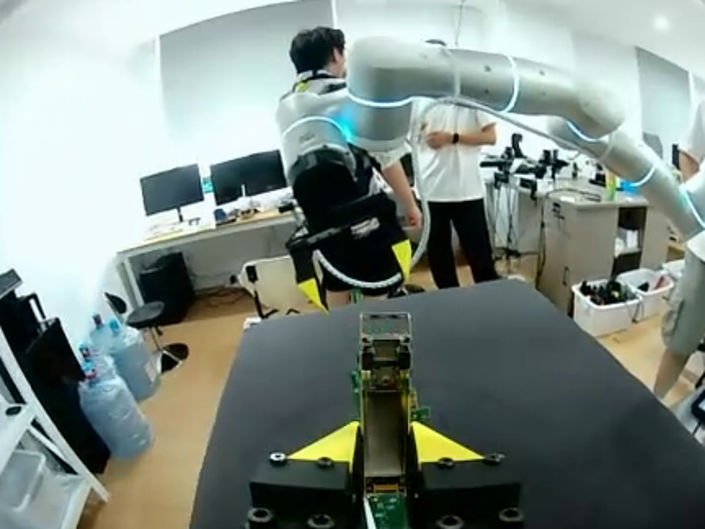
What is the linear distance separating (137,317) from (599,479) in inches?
93.48

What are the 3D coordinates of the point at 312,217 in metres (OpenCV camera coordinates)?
(-0.046, -0.054, 0.392)

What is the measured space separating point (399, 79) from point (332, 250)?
9.70 inches

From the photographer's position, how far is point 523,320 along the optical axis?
2.059 ft

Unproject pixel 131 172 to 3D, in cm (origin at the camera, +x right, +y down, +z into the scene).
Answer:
(-201.9, -87.6, 258.1)

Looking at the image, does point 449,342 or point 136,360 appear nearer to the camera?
point 449,342

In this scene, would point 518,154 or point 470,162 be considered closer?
point 470,162

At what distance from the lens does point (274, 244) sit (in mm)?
3070

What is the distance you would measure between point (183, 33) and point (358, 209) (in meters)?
3.349

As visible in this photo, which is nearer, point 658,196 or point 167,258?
point 658,196

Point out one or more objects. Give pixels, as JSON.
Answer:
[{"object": "optical module", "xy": [385, 389]}]

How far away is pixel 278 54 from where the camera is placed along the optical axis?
2558 mm

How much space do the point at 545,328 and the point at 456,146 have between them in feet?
4.357

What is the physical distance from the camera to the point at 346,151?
437mm

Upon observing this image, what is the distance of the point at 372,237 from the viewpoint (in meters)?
0.413

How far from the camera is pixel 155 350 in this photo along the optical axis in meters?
2.147

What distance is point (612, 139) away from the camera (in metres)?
0.486

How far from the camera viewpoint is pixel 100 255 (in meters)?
2.066
